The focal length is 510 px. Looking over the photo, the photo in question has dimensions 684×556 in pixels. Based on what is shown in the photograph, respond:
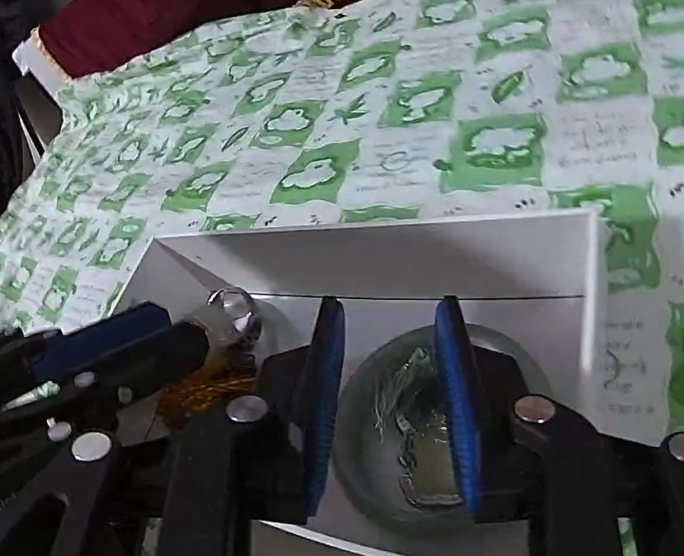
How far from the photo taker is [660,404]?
12.3 centimetres

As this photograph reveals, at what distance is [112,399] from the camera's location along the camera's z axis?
14.2 cm

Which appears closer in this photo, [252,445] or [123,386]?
[252,445]

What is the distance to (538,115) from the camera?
20.5 centimetres

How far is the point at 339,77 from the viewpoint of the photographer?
311 mm

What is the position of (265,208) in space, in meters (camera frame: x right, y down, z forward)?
(-0.041, -0.036, 0.264)

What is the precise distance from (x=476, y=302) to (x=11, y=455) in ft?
0.497

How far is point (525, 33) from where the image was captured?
0.797 feet

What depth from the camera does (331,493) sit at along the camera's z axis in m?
0.162

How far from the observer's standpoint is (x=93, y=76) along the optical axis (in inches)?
20.36

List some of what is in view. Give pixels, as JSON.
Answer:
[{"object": "glass dish", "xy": [432, 482]}, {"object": "chain", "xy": [406, 453]}]

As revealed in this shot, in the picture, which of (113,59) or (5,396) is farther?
(113,59)

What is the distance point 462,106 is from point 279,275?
12.2 cm

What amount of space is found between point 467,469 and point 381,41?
30.1cm

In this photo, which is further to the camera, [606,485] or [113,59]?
[113,59]

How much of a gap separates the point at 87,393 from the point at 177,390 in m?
0.053

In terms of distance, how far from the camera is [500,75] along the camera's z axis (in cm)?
23.4

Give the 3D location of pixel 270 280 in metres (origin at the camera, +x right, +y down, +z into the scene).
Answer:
(-0.030, 0.001, 0.212)
